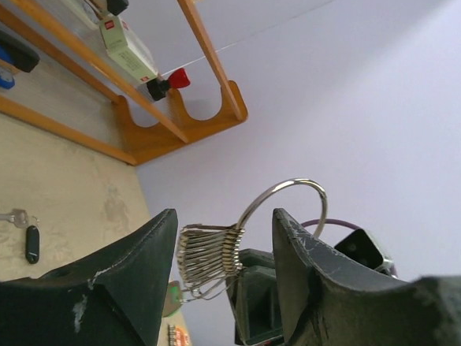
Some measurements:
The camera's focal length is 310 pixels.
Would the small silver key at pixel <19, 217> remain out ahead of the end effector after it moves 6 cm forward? Yep
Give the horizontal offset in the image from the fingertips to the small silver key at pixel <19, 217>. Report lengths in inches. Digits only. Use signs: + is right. -10.5
